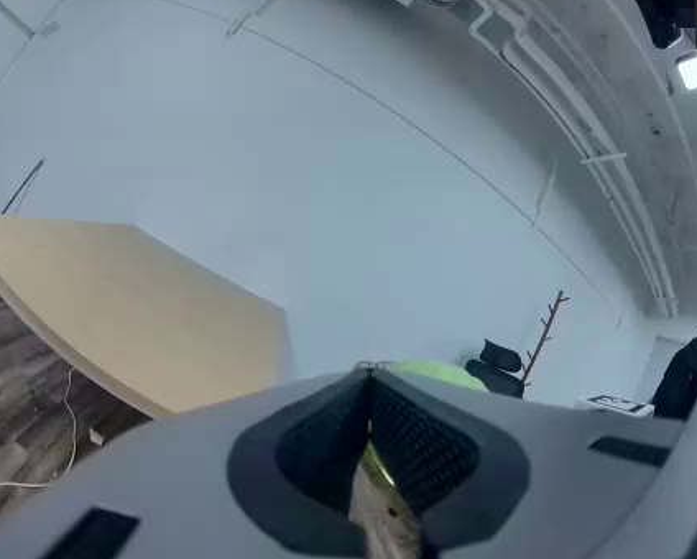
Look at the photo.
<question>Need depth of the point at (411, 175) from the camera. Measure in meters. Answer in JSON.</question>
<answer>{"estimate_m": 1.355}</answer>
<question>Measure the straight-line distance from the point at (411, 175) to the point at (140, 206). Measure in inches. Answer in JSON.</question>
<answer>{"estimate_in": 61.9}</answer>
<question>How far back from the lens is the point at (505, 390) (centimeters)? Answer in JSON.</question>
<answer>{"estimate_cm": 133.2}</answer>
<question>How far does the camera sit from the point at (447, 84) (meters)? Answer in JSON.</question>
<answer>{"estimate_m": 1.303}</answer>
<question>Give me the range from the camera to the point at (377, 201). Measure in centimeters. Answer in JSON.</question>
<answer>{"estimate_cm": 134.5}</answer>
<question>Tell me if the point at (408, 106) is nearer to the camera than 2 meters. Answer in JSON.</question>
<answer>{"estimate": true}</answer>
